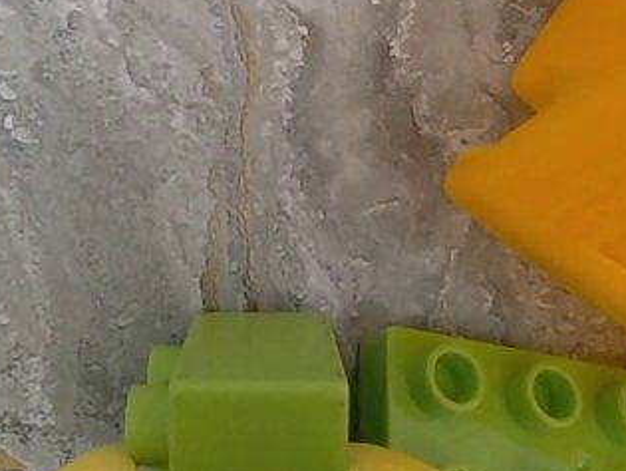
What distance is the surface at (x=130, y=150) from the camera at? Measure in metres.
0.107 metres
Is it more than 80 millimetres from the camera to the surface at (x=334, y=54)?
yes
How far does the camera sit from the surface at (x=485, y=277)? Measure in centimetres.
12.8 centimetres
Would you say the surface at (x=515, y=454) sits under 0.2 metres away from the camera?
yes
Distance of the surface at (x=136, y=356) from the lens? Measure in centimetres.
11.1 centimetres
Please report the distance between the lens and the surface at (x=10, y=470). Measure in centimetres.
10.8 centimetres
